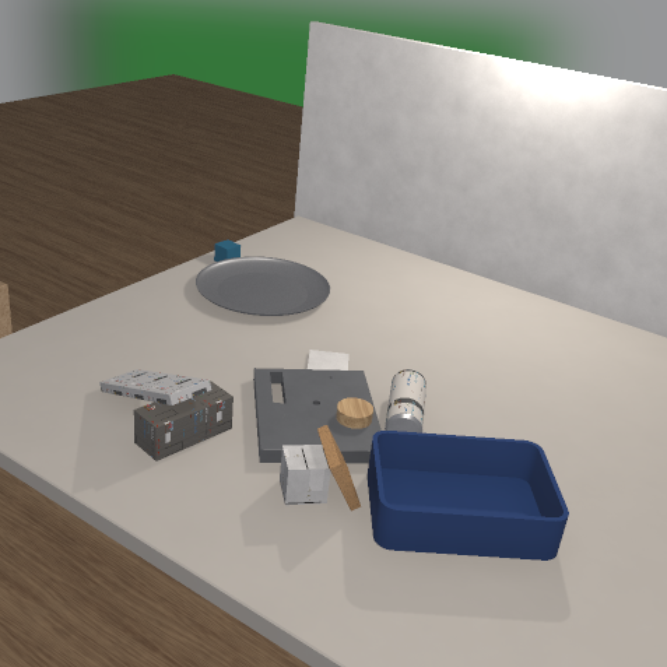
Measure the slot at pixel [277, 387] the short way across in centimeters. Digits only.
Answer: 1.9
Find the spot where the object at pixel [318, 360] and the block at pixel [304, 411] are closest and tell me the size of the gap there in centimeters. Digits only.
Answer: 1.2
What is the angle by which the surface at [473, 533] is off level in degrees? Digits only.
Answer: 90
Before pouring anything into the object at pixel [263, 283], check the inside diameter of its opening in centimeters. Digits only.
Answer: 25.2
